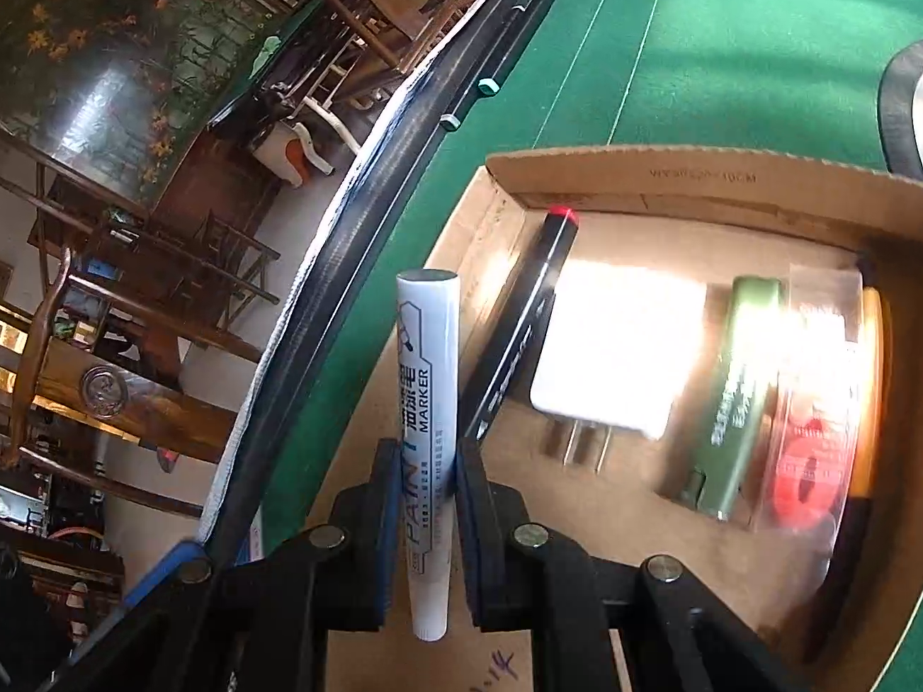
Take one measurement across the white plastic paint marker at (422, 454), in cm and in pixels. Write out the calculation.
Real span ≈ 1.4 cm
Edge pixels: (401, 455), (455, 454)
Span in pixels = √((455 - 401)² + (455 - 454)²) = 54 px
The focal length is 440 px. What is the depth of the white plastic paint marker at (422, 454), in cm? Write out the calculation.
Distance = focal length · real span / span in pixels = 440 · 1.4 / 54 = 11.4 cm
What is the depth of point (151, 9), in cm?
180.6
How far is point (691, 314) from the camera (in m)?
0.127
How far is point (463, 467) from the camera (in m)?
0.107
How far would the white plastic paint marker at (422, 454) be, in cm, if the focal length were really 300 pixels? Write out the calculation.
Distance = focal length · real span / span in pixels = 300 · 1.4 / 54 = 7.8 cm
